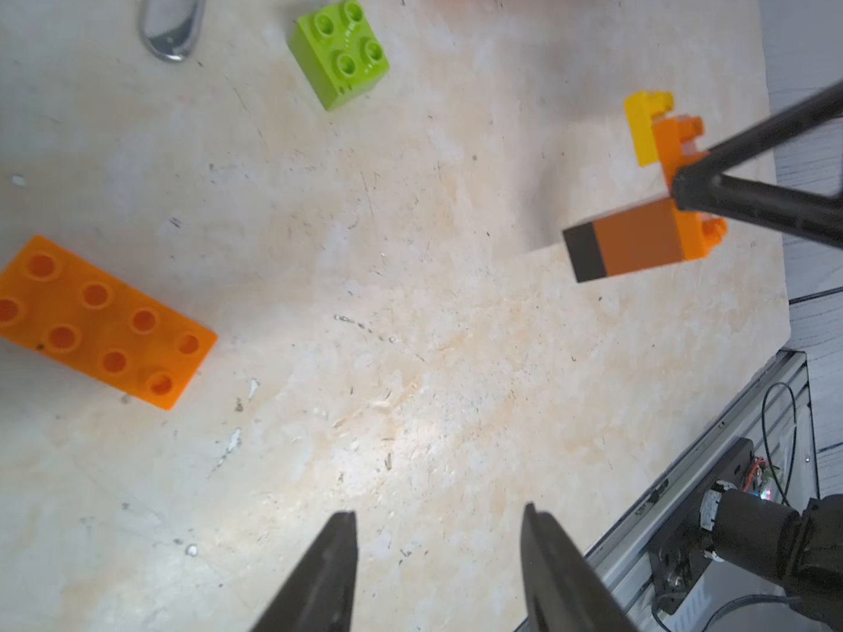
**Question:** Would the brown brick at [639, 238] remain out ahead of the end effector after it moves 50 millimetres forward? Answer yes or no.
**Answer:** yes

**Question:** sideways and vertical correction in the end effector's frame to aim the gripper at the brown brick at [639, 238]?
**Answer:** 104 millimetres to the right; 24 millimetres up

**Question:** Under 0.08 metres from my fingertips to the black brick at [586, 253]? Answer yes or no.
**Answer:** no

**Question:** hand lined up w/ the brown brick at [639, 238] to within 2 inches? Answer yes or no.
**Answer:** no

